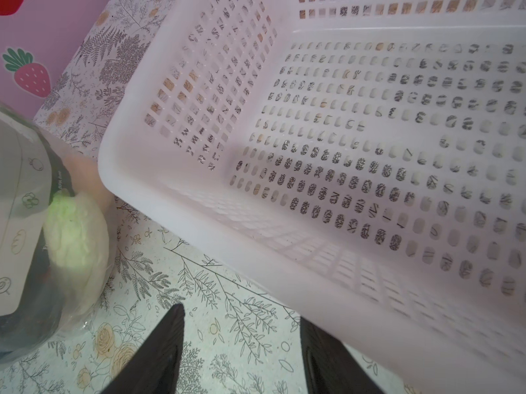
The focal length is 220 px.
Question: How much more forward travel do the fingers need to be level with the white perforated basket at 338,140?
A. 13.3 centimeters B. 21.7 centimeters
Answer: A. 13.3 centimeters

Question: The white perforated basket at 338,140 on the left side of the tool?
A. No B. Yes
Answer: A. No

